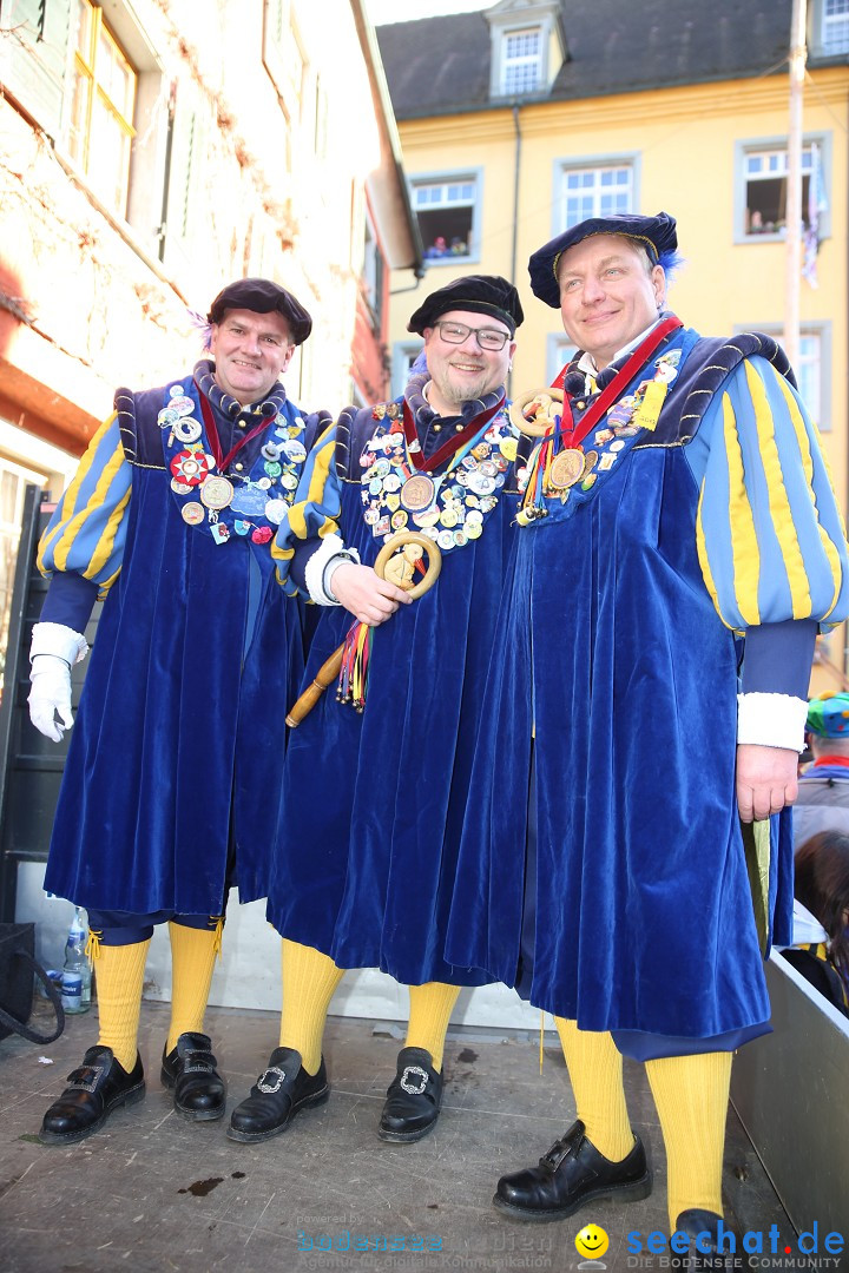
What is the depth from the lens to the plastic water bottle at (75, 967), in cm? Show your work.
Opposite edges: (76, 908), (75, 1013)
Actual size parallel to the image plane ≈ 34.9 cm
Apparent size = √((76 − 75)² + (1013 − 908)²) = 105 px
Focal length ≈ 970 px
Distance from the camera = focal length × actual size ÷ apparent size = 970 × 34.9 ÷ 105 = 322.4 cm
